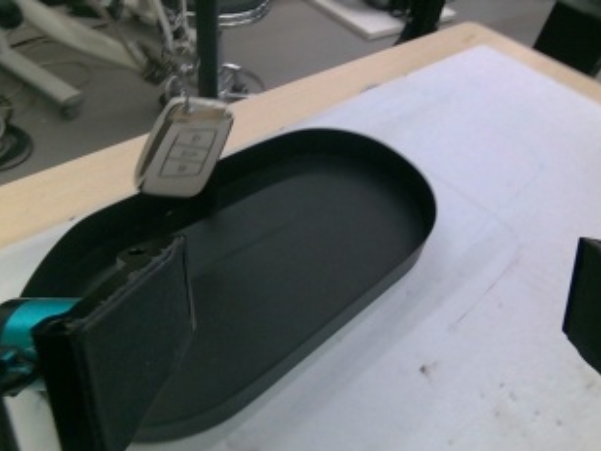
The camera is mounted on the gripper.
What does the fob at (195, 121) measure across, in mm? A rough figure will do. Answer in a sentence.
The width of the fob at (195, 121) is 38 millimetres.
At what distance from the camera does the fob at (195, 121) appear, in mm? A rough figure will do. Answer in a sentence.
The picture puts the fob at (195, 121) at a depth of 222 millimetres.
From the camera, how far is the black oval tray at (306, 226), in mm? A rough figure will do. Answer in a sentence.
In camera coordinates, the black oval tray at (306, 226) has a depth of 330 millimetres.
